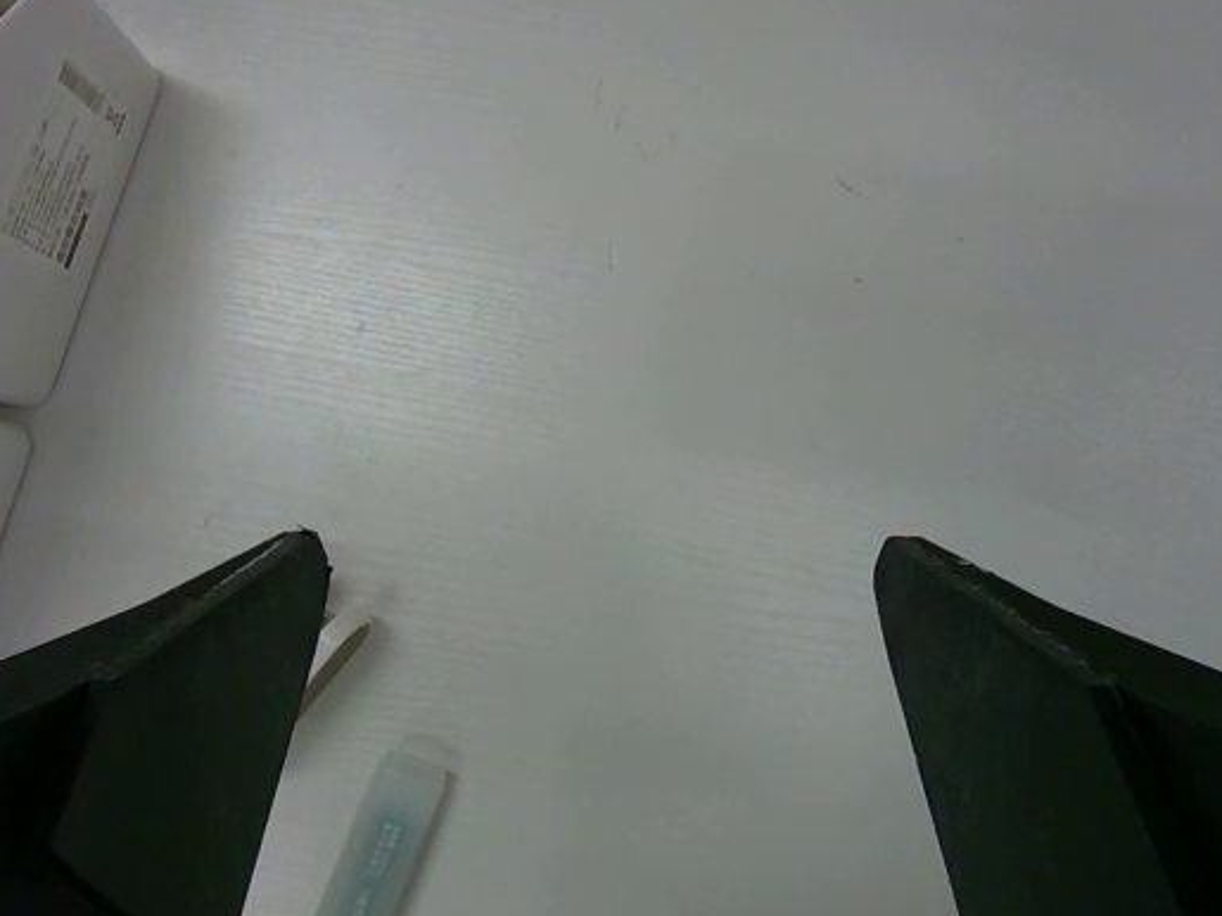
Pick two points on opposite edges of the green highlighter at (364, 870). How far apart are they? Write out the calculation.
True size: about 2.6 cm
Endpoints: (339, 860), (409, 889)
Size in pixels = sqrt((409 - 339)^2 + (889 - 860)^2) = 76 px
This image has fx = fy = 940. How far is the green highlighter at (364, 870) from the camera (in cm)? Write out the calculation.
Depth = focal length * true size / size in pixels = 940 * 2.6 / 76 = 32.2 cm
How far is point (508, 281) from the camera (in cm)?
34.9
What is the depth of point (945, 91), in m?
0.355
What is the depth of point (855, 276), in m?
0.345
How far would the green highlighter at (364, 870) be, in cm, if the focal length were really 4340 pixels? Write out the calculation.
Depth = focal length * true size / size in pixels = 4340 * 2.6 / 76 = 148.5 cm
